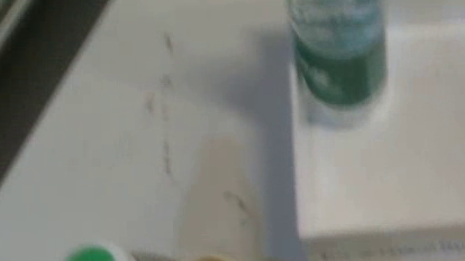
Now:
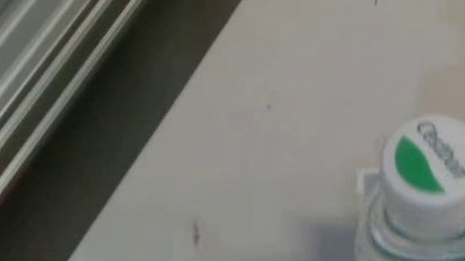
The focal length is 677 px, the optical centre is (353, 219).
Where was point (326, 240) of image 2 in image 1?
[268, 43]
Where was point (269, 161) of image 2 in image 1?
out of view
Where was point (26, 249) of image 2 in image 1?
[31, 75]
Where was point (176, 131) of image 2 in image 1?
out of view
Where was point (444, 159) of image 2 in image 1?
out of view
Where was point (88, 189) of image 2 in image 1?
[76, 29]
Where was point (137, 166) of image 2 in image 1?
out of view
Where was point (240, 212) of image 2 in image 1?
[202, 27]
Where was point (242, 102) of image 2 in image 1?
out of view
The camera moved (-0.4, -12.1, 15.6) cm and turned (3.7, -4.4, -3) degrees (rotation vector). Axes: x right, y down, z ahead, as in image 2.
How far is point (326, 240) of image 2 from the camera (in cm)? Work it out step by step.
Same point in image 1: (268, 43)
Lens distortion: small
Without the rotation = (268, 43) rotated by (-3.7, 4.4, 3) degrees = (329, 87)
Disparity in y = 87 - 240 = -153 px
Pixels from centre = 87 - 219 = -132 px
Depth = (focal length * move down - pixels from centre * move ahead) / disparity = (677 * (-12.1) - (-132) * 15.6) / (-153) = (-8191.7 - (-2059.2)) / (-153) = -6132.5 / (-153) = 40.1 cm
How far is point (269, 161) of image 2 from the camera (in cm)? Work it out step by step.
Same point in image 1: out of view, so can't triangulate
Estimated depth: about 43.0 cm
